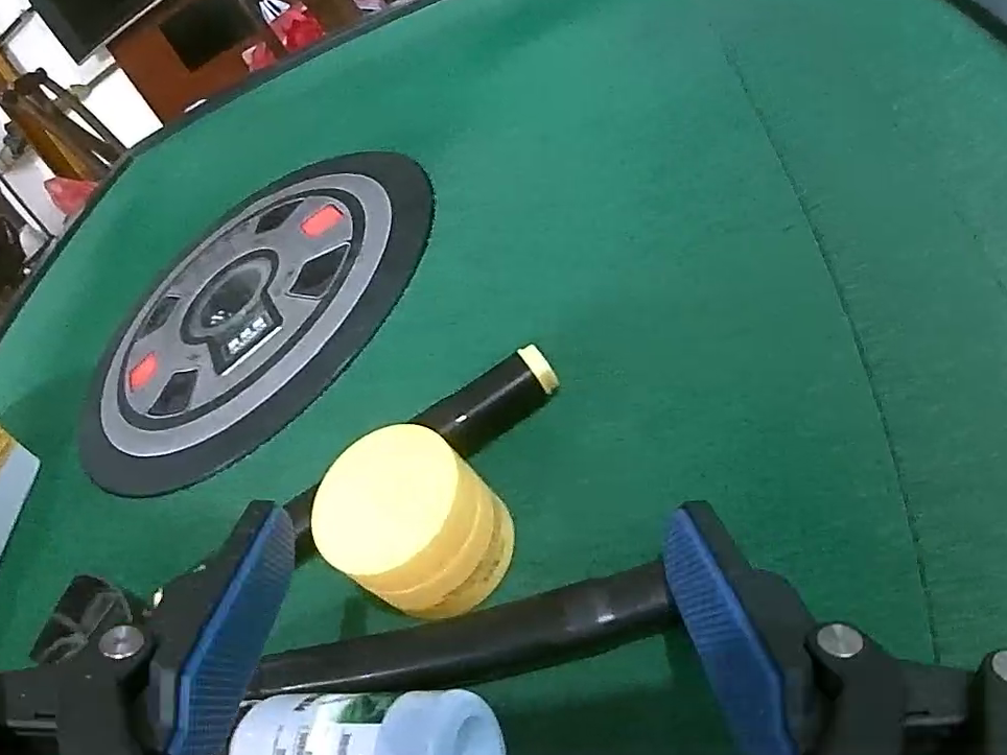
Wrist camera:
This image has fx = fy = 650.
- With y measured upward from the image's bottom edge, is the y of the black curved bar less than the y of the yellow round jar?
= yes
- Rejecting the object shown lower in the frame, which of the yellow round jar or the black curved bar would be chosen?
= the yellow round jar
